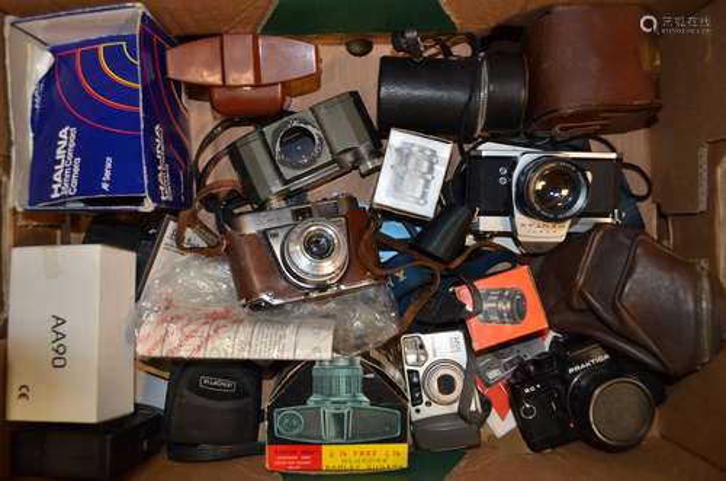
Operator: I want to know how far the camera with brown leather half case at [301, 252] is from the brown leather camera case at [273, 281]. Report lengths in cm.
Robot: 3.7
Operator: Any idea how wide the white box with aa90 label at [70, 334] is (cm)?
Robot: 11.2
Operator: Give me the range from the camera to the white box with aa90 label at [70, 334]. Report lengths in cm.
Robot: 84.5
